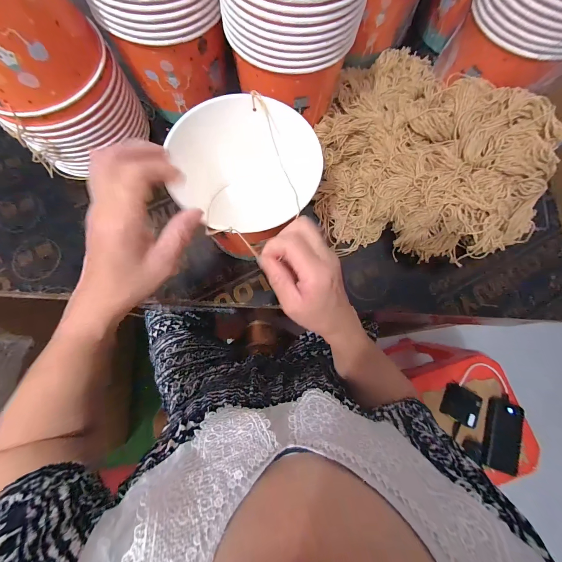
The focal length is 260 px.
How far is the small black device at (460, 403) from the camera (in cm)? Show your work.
Endpoints: (442, 395), (479, 413)
Real span ≈ 9.9 cm
Apparent span = √((479 − 442)² + (413 − 395)²) = 41 px
Depth = focal length × real span / apparent span = 260 × 9.9 / 41 = 62.8 cm
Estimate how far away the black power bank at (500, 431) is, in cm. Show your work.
Endpoints: (505, 395), (497, 471)
Real span ≈ 18.1 cm
Apparent span = √((505 − 497)² + (471 − 395)²) = 76 px
Depth = focal length × real span / apparent span = 260 × 18.1 / 76 = 61.9 cm
